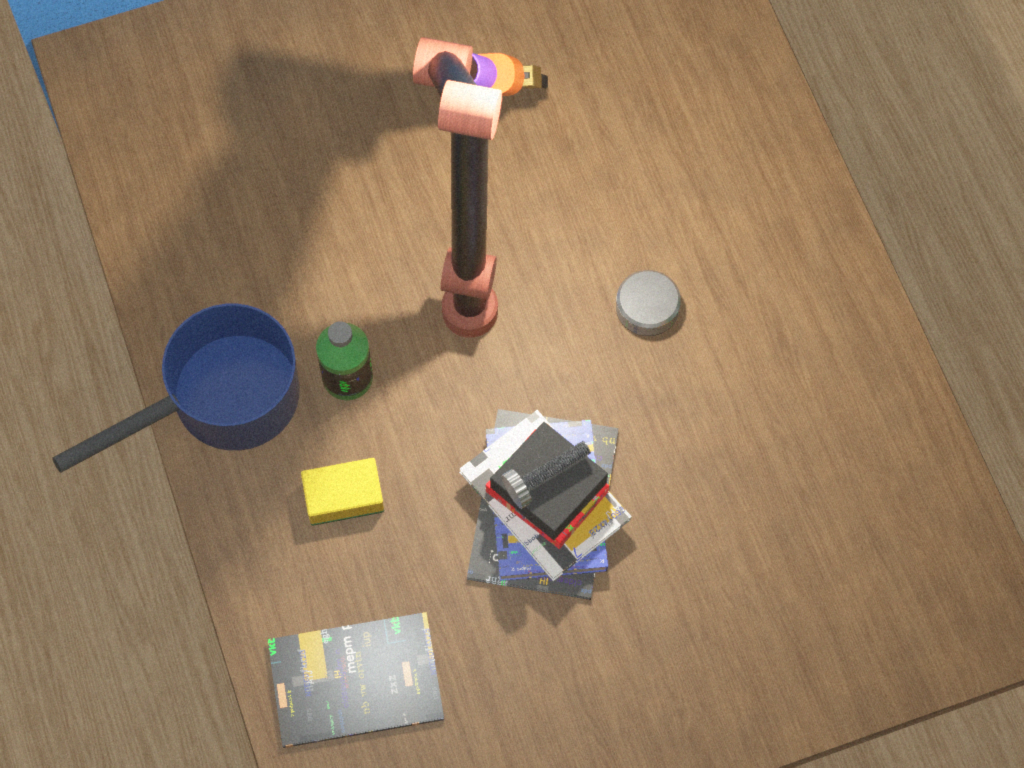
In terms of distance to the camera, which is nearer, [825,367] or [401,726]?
[401,726]

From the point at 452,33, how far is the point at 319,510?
746 millimetres

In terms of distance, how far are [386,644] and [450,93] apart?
71.4 cm

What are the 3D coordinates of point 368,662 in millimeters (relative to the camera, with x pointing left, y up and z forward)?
(179, -347, 2677)

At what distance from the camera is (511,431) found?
2.760m

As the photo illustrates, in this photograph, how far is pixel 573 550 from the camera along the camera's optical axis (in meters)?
2.699

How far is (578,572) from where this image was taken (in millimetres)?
2721

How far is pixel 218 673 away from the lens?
11.784 feet

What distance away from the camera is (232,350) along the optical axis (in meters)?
2.844

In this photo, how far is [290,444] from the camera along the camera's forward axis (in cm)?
279.8

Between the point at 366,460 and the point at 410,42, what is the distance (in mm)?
648

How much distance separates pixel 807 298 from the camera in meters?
2.881

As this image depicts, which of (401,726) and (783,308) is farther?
(783,308)

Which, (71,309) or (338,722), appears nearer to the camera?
(338,722)

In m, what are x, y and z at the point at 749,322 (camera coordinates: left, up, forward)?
(-0.317, 0.082, 2.867)

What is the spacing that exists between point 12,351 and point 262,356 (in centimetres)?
112.3

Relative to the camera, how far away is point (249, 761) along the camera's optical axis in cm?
353.5
